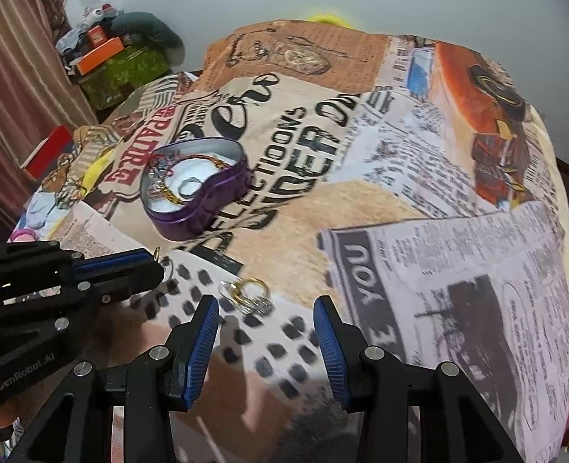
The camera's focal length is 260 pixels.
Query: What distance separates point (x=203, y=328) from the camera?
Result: 3.6 in
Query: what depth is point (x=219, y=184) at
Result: 8.2 in
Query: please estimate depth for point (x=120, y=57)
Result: 40.4 in
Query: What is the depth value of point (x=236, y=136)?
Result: 10.8 in
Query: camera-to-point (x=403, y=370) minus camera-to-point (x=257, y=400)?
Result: -1.5 in
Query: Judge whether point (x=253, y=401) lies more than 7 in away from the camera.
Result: Nope
